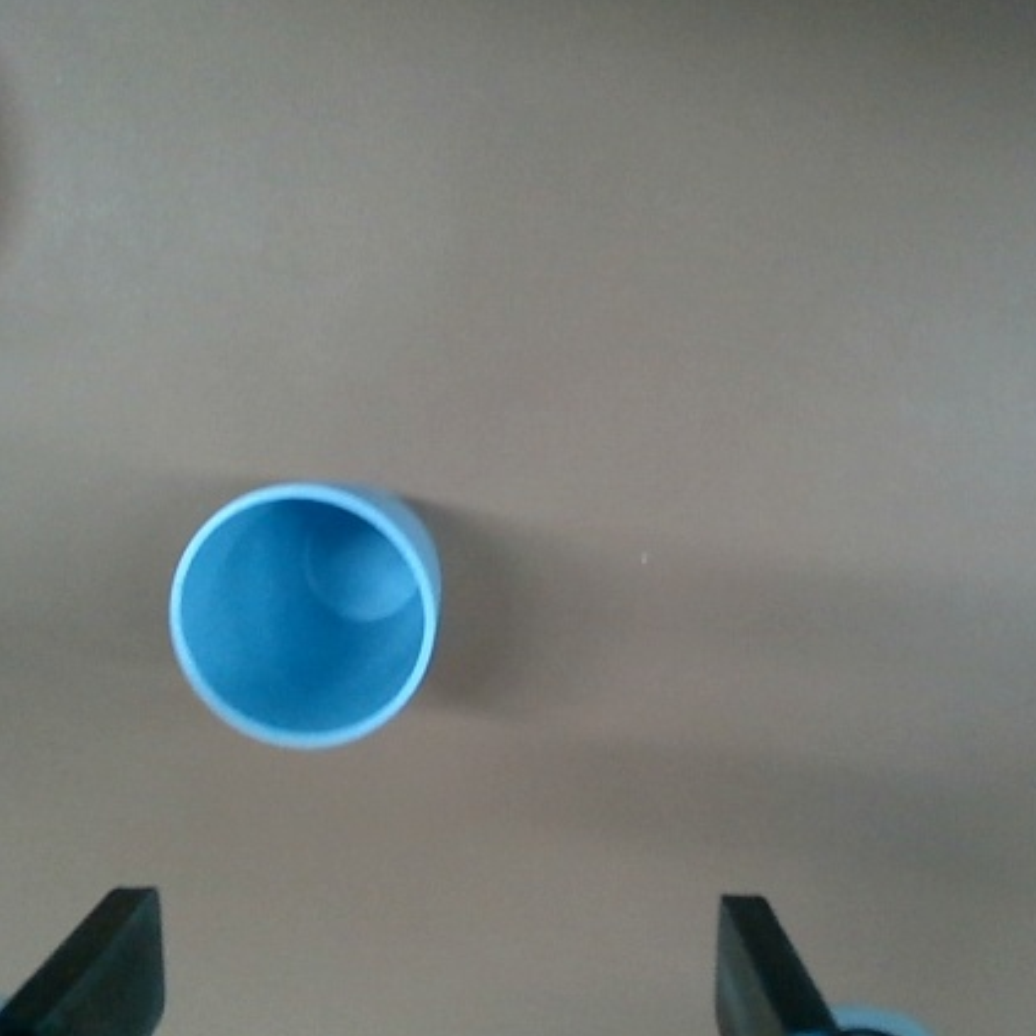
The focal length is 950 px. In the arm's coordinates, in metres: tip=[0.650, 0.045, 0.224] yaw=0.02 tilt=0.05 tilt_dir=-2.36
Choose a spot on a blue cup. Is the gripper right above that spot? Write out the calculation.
Blue cup: pixel (304, 586)
Spot straight below the gripper: (497, 636)
Gap right in the picture ≈ -0.076 m
Gap up in the picture ≈ 0.023 m
Picture right, in the arm's axes = (cos(yaw), sin(yaw)) = (cos(0.02), sin(0.02)) = (1.000, 0.020)
Picture up, in the arm's axes = (-sin(yaw), cos(yaw)) = (-0.020, 1.000)
Move = gap right · picture right + gap up · picture up = -0.076 · (1.000, 0.020) + 0.023 · (-0.020, 1.000) = (-0.076, 0.021) m
Target = tip + move = (0.650, 0.045) + (-0.076, 0.021) = (0.574, 0.066) m
Length of the move = √((-0.076)² + 0.021²) = 0.079 m
Lined up (within 0.02 m)? 0.079 ≥ 0.02, so no
